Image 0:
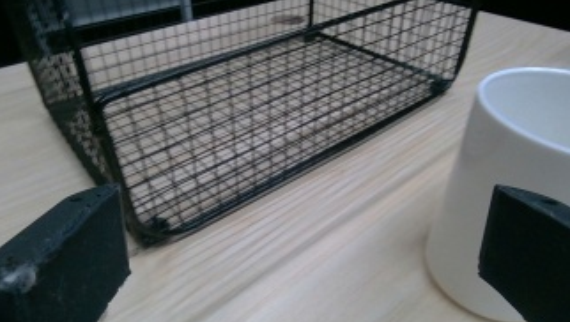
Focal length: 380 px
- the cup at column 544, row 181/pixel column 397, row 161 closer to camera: the cup at column 544, row 181
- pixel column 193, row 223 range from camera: 22.4 cm
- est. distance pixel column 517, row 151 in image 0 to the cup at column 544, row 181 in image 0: 1.3 cm
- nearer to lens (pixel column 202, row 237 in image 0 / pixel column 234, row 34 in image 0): pixel column 202, row 237 in image 0
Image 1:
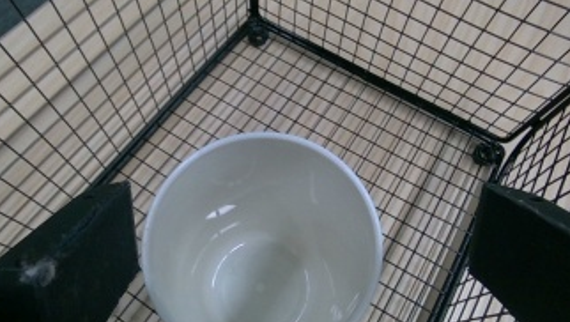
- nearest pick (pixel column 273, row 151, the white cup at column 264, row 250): pixel column 273, row 151
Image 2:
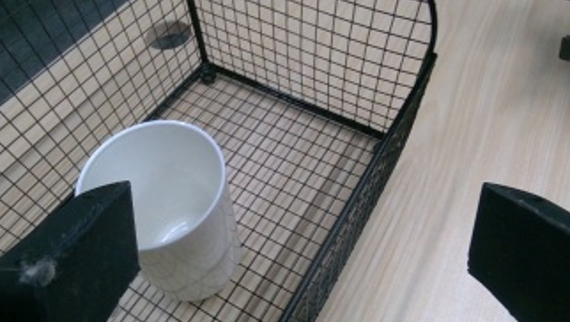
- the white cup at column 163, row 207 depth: 25.8 cm
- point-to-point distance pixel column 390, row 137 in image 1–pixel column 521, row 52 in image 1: 13.8 cm
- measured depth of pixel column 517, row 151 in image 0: 13.7 cm
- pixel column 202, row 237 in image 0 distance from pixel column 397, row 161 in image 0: 15.4 cm
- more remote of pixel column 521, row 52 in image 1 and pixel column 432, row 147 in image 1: pixel column 521, row 52 in image 1
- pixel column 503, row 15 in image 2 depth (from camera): 42.2 cm
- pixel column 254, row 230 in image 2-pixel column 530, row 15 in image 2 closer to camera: pixel column 254, row 230 in image 2
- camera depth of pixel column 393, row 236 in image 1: 22.9 cm
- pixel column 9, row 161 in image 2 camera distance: 32.1 cm
